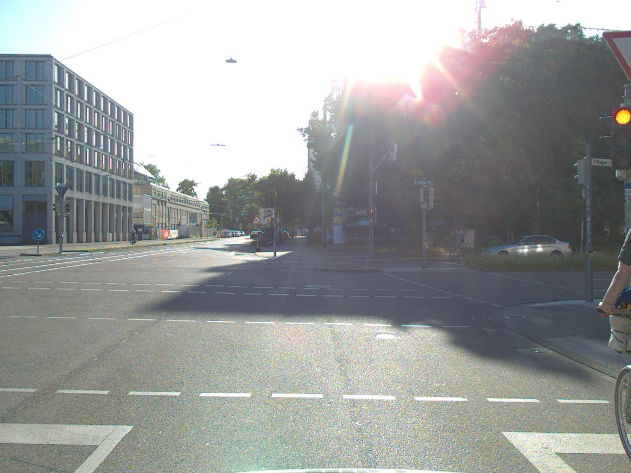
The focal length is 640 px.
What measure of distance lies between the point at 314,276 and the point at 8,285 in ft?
31.4

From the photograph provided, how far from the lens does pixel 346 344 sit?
9323 mm

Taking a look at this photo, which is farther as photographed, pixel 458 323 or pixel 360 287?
pixel 360 287

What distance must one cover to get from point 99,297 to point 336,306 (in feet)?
18.0

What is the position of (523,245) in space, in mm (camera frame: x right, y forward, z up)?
(10727, 32724, -430)

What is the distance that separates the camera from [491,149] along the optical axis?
138 ft

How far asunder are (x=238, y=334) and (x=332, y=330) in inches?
61.8

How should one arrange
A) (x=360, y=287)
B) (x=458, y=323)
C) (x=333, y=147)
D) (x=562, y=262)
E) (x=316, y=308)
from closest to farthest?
(x=458, y=323), (x=316, y=308), (x=360, y=287), (x=562, y=262), (x=333, y=147)

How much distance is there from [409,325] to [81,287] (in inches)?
395

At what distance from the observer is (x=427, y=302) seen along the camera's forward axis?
14.9 metres

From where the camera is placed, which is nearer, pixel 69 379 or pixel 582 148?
pixel 69 379

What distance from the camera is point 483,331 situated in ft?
35.3

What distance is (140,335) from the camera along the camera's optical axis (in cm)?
956

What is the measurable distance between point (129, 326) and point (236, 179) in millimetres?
69158

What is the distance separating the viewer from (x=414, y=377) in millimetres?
7136

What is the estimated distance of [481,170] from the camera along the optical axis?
139ft

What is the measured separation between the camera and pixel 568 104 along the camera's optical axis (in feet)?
143

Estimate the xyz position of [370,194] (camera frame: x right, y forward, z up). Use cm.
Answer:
(353, 4066, 258)

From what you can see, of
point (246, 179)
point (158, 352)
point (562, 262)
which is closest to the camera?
point (158, 352)

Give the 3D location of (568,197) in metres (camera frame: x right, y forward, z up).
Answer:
(16.59, 41.63, 2.43)

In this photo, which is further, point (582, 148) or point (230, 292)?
point (582, 148)

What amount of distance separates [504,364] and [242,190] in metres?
72.2

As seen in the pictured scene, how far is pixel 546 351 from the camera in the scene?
908 centimetres
